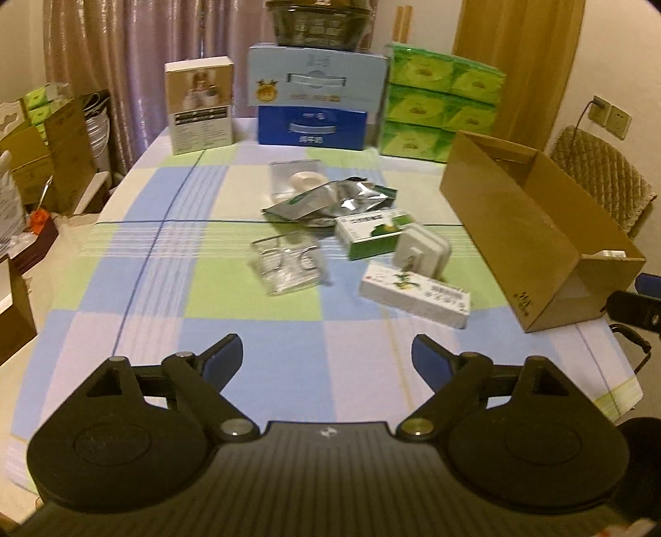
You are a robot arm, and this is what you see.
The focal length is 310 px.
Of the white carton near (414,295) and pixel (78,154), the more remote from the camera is pixel (78,154).
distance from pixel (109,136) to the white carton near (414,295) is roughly 170.9 centimetres
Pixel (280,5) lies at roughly 41.7 centimetres from the camera.
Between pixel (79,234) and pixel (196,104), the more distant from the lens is pixel (79,234).
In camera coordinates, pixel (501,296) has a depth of 37.3 centimetres.
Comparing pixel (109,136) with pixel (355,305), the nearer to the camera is pixel (355,305).
